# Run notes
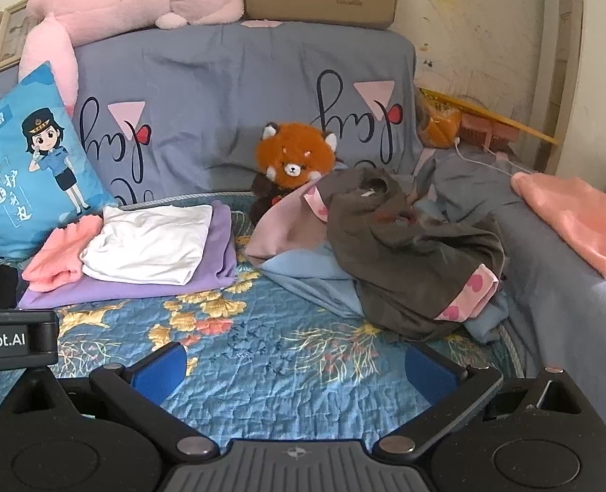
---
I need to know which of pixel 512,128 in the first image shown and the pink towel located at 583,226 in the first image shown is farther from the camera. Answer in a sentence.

Checking pixel 512,128 in the first image shown against the pink towel located at 583,226 in the first image shown, the farther from the camera turns out to be pixel 512,128 in the first image shown.

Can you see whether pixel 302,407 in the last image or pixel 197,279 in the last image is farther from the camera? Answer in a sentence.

Of pixel 302,407 in the last image and pixel 197,279 in the last image, the more remote from the camera is pixel 197,279 in the last image.

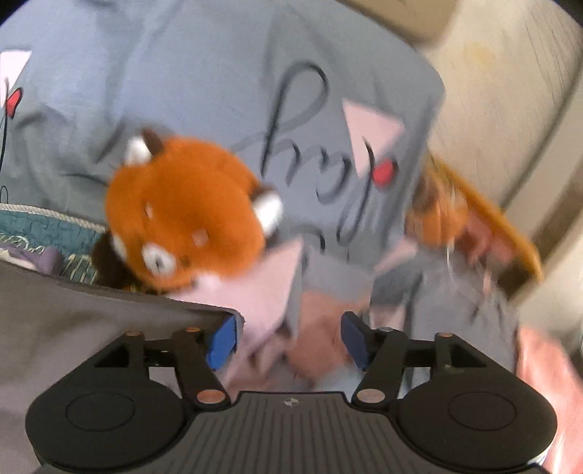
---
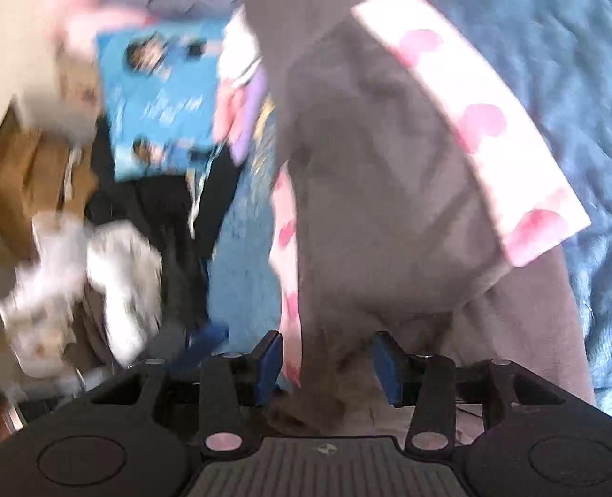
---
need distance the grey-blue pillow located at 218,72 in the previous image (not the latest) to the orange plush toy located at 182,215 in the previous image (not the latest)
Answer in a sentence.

The straight-line distance between the grey-blue pillow located at 218,72 in the previous image (not the latest) and the orange plush toy located at 182,215 in the previous image (not the latest) is 211 mm.

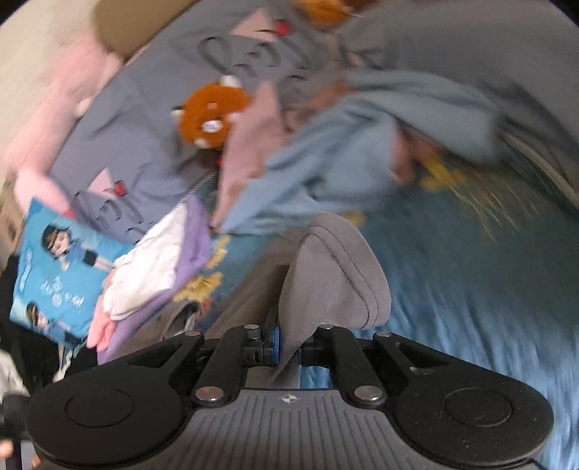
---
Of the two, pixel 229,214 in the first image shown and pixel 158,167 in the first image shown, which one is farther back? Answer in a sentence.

Of the pair pixel 229,214 in the first image shown and pixel 158,167 in the first image shown, the one farther out is pixel 158,167 in the first image shown.

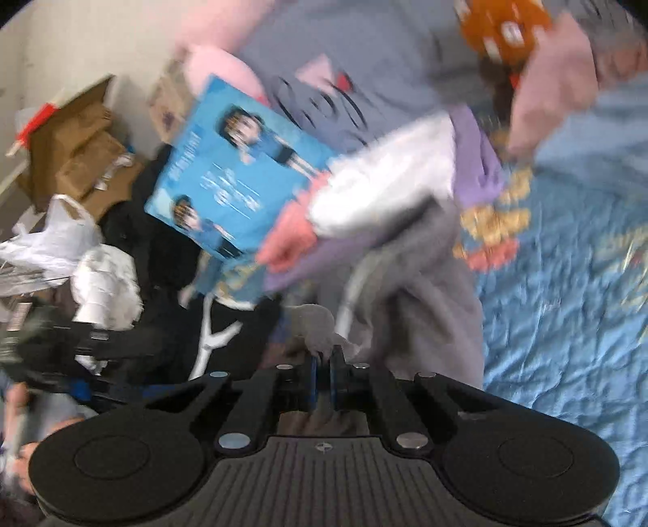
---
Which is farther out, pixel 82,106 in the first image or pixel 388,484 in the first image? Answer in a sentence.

Between pixel 82,106 in the first image and pixel 388,484 in the first image, the one lying at greater depth is pixel 82,106 in the first image.

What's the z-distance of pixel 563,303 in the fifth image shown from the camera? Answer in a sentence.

The scene depth at pixel 563,303 in the fifth image shown is 167 mm.

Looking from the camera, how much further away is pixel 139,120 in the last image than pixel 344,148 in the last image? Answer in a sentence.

Subtracting the depth of pixel 344,148 in the last image from that of pixel 139,120 in the last image gives 387 mm.

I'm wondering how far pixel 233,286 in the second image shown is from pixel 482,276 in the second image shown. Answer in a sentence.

Taking depth into account, pixel 482,276 in the second image shown and pixel 233,286 in the second image shown are 428 mm apart.

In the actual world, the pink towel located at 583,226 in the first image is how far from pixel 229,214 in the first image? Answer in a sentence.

The real-world distance between the pink towel located at 583,226 in the first image and pixel 229,214 in the first image is approximately 622 mm.

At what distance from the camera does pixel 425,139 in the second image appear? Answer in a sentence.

The estimated depth of pixel 425,139 in the second image from the camera is 357 mm.

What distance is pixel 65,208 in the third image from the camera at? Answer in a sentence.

The distance between the lens and pixel 65,208 in the third image is 1130 mm.

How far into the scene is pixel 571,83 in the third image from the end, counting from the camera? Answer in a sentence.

From the lens, pixel 571,83 in the third image from the end is about 85 mm away.

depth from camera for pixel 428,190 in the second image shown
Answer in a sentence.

Seen from the camera, pixel 428,190 in the second image shown lies at a depth of 360 mm.

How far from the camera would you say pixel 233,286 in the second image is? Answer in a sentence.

The range from the camera to pixel 233,286 in the second image is 224 mm.

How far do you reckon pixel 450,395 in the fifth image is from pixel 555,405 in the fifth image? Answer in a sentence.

The distance from pixel 450,395 in the fifth image to pixel 555,405 in the fifth image is 126 mm.

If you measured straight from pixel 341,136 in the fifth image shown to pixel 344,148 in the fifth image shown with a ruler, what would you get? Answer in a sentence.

The direct distance between pixel 341,136 in the fifth image shown and pixel 344,148 in the fifth image shown works out to 29 mm.

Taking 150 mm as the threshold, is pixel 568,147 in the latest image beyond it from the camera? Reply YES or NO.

YES

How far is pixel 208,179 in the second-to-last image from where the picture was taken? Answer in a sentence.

Pixel 208,179 in the second-to-last image appears at a camera distance of 614 mm.

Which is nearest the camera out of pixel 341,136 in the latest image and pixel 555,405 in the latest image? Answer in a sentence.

Of the two, pixel 341,136 in the latest image and pixel 555,405 in the latest image, the one nearest the camera is pixel 555,405 in the latest image.

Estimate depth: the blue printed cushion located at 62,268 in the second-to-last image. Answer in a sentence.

Judging by eye, the blue printed cushion located at 62,268 in the second-to-last image is 543 mm from the camera.

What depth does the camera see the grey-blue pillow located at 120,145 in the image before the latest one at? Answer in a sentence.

The range from the camera to the grey-blue pillow located at 120,145 in the image before the latest one is 567 mm.

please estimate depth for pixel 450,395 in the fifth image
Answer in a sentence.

The distance from the camera to pixel 450,395 in the fifth image is 74 mm.

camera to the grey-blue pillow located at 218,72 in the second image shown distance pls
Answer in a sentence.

Judging by eye, the grey-blue pillow located at 218,72 in the second image shown is 264 mm from the camera.

